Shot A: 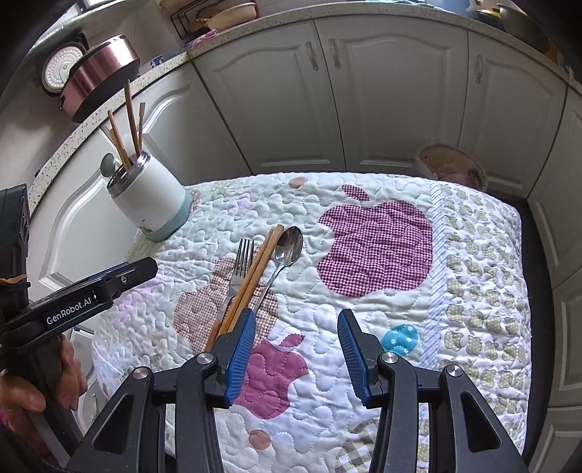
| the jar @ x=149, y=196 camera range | 26.2 cm |
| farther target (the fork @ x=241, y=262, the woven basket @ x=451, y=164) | The woven basket |
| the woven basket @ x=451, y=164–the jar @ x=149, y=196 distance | 89.3 cm |
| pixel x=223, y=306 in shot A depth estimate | 23.1 cm |
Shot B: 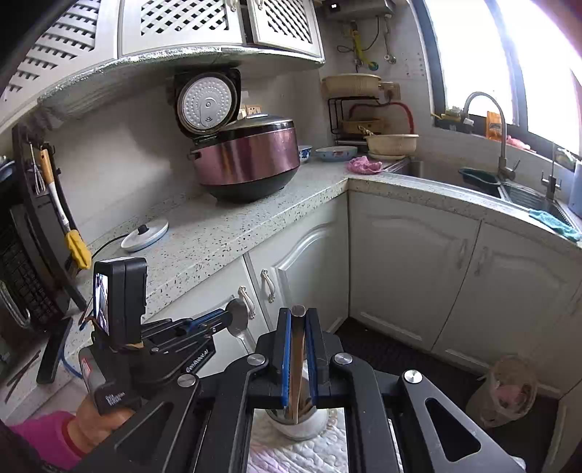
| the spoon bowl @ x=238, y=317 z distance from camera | 26.0 cm |
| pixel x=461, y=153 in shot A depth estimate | 57.1 cm |
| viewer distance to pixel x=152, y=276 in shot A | 16.4 cm |
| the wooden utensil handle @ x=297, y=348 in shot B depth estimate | 11.5 cm |
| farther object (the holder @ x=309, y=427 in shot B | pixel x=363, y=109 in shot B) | Pixel x=363, y=109 in shot B |
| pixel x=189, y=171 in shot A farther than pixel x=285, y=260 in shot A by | 43.4 cm |
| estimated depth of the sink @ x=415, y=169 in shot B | 91.0 cm |
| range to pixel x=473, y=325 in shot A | 14.7 cm |
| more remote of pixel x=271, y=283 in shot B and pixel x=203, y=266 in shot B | Pixel x=271, y=283 in shot B |
